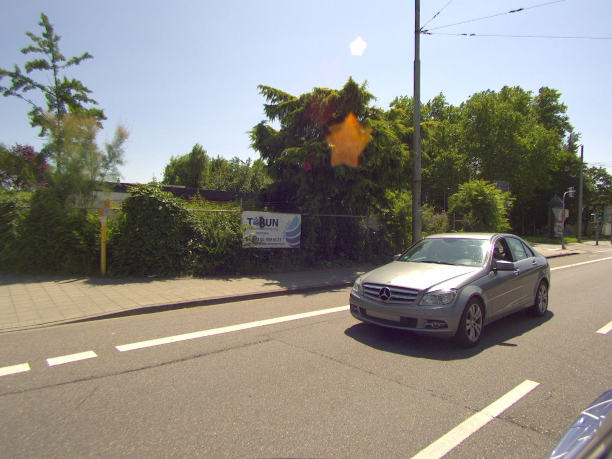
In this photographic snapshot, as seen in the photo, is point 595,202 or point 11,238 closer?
point 11,238

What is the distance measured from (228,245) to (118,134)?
455 centimetres

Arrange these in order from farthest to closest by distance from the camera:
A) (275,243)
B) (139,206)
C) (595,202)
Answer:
1. (595,202)
2. (275,243)
3. (139,206)

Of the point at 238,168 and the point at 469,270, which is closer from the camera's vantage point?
the point at 469,270

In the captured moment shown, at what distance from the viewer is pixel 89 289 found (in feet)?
26.7

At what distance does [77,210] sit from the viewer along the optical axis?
10.2 m

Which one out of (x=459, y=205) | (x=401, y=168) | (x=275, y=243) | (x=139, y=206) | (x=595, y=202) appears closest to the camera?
(x=139, y=206)

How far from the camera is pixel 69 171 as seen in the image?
393 inches

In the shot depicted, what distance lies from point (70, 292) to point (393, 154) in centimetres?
1099

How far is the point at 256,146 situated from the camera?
1406 centimetres

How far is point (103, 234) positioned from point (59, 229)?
109 cm

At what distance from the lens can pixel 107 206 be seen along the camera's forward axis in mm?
9708

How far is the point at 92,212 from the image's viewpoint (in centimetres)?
1028

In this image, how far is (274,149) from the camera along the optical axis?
14.0 metres

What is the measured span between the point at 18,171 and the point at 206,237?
617 inches

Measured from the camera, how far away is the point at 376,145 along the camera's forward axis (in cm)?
1330

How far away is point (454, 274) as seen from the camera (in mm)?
5157

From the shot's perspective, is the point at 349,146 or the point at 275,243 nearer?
the point at 275,243

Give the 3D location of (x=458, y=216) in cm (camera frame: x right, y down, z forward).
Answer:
(859, -73, 2189)

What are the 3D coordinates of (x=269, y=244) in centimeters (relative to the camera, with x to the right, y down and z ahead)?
(-110, 41, 1121)

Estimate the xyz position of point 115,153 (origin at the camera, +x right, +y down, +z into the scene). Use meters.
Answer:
(-5.46, -2.09, 10.62)

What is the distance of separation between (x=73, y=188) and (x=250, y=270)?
213 inches

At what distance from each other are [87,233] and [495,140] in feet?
155
